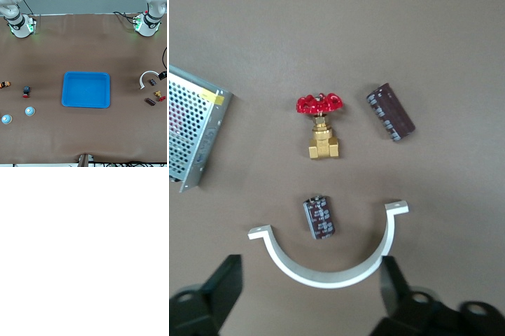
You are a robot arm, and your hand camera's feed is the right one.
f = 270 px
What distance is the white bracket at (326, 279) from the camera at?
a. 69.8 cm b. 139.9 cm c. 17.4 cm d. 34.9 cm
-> d
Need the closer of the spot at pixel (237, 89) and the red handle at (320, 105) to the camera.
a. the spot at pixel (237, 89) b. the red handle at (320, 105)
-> b
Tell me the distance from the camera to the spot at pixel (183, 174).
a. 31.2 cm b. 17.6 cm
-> a
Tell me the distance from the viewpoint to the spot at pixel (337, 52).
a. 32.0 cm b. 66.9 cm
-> a
